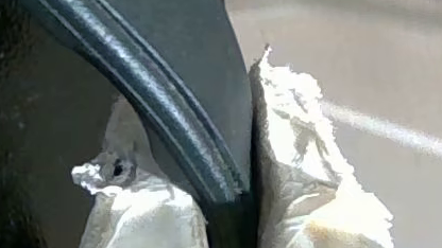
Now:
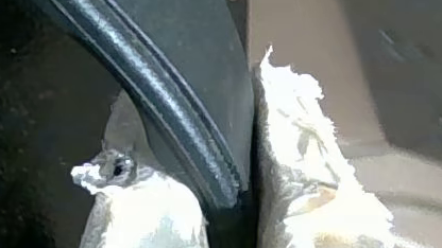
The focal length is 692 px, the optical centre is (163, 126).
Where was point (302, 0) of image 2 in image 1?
out of view
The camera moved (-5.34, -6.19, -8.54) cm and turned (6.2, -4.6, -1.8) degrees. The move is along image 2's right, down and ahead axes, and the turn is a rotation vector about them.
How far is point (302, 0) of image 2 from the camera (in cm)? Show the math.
Match in image 1: out of view, so can't triangulate
Depth by eye ~ 35.6 cm
